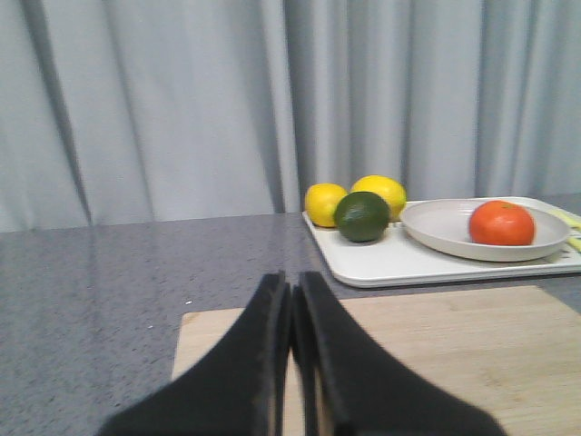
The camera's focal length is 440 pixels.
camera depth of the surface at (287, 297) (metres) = 0.115
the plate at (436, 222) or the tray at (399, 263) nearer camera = tray
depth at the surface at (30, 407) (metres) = 0.307
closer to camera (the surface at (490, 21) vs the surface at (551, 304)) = surface at (551, 304)
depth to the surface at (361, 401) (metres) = 0.063
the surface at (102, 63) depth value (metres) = 0.613
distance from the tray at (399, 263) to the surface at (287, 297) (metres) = 0.423
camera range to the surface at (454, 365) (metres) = 0.315
